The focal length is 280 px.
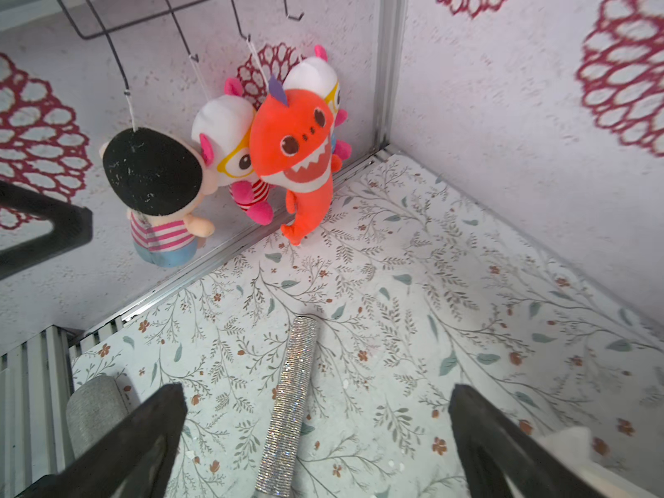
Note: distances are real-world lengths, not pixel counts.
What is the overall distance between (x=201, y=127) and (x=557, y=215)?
1.789ft

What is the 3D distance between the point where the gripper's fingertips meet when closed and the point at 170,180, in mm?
312

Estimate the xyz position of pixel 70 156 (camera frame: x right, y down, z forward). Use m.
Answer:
(-0.335, -0.111, 0.335)

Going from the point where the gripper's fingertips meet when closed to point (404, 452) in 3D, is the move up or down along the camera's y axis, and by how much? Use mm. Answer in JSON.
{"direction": "down", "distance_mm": 183}

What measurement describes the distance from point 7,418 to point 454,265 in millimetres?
713

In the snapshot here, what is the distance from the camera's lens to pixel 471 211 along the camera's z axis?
1.733 feet

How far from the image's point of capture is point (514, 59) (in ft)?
1.286

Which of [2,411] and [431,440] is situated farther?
[2,411]

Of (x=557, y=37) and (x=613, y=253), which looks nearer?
(x=557, y=37)

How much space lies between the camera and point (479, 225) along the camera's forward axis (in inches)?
20.13

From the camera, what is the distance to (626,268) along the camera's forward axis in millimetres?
424

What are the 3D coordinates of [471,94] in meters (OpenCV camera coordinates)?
(0.224, -0.235, 0.462)

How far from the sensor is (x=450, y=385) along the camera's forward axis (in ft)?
1.272

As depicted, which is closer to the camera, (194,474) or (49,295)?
(194,474)

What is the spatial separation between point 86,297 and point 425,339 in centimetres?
57.5

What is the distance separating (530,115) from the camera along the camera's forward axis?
0.414m

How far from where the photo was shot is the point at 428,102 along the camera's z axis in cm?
53.1

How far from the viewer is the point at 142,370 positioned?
41.2 cm

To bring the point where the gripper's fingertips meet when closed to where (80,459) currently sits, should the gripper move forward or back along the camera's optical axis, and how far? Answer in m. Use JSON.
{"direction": "back", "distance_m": 0.035}

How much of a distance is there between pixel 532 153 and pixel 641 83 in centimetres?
13.0

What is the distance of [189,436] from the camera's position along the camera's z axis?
0.365m

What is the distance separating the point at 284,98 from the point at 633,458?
0.557 m

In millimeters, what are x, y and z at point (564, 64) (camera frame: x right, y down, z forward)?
(285, -212, 356)

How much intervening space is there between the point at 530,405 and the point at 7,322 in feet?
2.518

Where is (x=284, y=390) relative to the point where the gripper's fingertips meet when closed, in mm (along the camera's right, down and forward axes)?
(-61, 128, 279)
